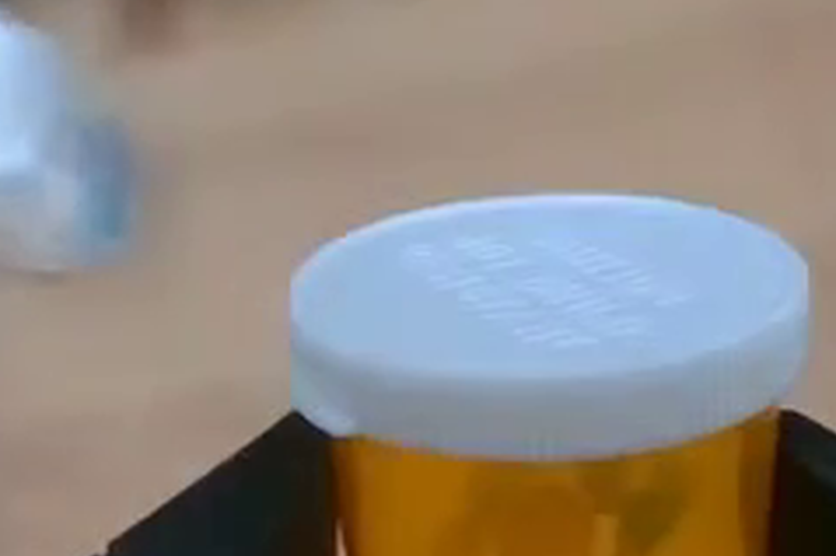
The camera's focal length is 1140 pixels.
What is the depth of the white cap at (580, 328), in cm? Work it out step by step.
Actual size ≈ 4.2 cm
Edges: (292, 328), (806, 328)
Size in pixels = 806 - 292 = 514 px
Distance = focal length × actual size / size in pixels = 1140 × 4.2 / 514 = 9.3 cm
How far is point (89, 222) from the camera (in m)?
0.329
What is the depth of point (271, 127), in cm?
35.5
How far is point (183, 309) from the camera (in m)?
0.335
